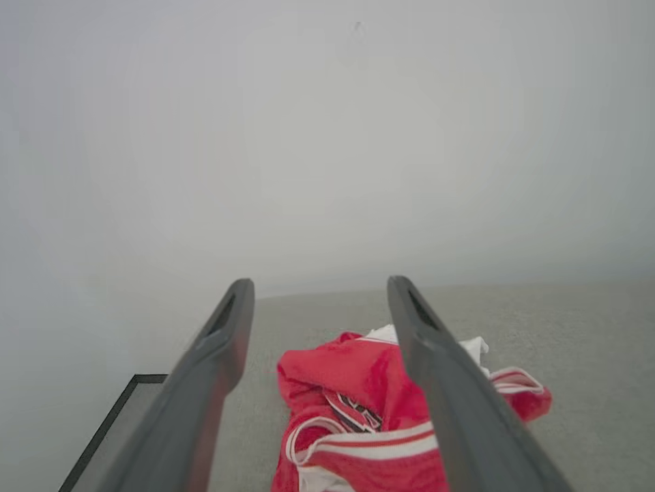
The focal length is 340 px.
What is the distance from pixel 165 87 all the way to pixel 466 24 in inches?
17.49

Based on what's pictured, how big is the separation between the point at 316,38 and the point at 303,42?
0.02 m

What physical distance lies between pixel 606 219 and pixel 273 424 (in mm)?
591

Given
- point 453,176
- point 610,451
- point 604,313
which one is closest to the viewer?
point 610,451

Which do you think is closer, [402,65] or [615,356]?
[615,356]

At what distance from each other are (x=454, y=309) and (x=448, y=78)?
0.31 m

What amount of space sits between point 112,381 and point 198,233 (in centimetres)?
48.2

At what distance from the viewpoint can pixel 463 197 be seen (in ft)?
1.77

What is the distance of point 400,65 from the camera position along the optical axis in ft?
1.50

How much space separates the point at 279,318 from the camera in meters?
0.46

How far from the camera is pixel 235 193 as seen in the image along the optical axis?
1.891 ft

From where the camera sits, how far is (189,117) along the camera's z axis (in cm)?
52.7

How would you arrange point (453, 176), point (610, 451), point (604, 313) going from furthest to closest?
point (453, 176), point (604, 313), point (610, 451)

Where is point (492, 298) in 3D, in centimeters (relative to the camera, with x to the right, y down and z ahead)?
(20.8, 6.6, 42.7)

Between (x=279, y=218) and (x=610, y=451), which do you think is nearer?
(x=610, y=451)

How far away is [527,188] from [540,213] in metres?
0.05

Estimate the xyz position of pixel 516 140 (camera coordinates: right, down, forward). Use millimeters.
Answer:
(278, -156, 492)

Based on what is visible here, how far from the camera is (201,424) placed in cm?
6.5

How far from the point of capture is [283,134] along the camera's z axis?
518mm

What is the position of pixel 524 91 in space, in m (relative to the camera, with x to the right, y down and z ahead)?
(0.275, -0.215, 0.461)

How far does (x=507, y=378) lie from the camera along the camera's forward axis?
0.24 metres

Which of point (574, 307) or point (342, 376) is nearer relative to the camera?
point (342, 376)

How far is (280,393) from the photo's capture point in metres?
0.33
